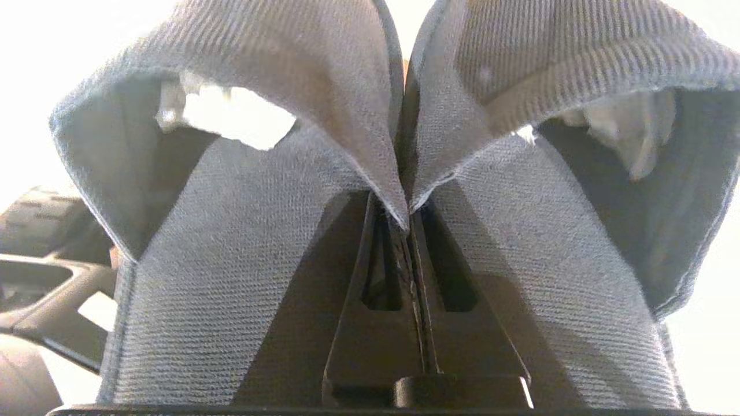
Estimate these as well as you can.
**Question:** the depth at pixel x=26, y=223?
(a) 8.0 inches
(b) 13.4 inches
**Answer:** (b)

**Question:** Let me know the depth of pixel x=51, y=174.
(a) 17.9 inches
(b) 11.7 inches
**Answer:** (a)

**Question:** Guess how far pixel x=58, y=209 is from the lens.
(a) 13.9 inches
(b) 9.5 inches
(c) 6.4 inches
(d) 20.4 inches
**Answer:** (a)

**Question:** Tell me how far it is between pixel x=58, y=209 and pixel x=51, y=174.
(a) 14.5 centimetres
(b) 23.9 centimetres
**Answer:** (a)

